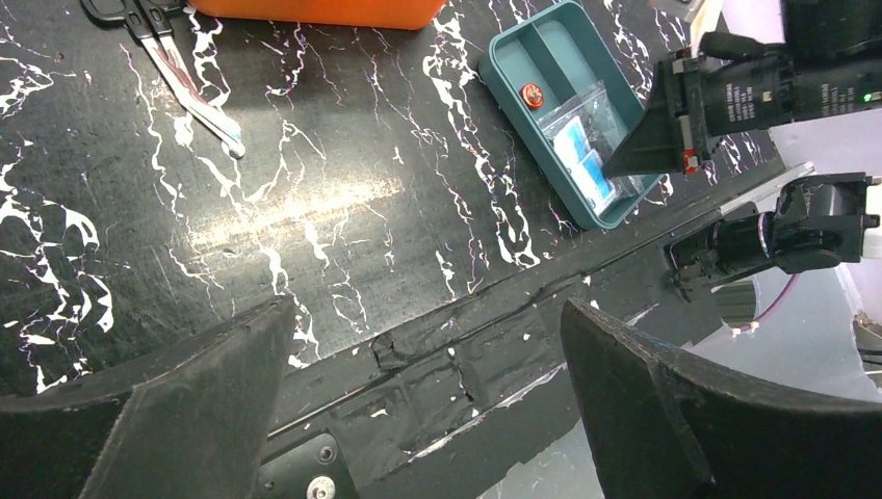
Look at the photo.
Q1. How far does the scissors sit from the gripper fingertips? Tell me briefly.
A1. 308 millimetres in a straight line.

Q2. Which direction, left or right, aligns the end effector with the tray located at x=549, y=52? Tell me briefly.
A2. Going by the photo, right.

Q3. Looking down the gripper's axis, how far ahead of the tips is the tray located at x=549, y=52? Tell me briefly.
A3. 372 millimetres or so.

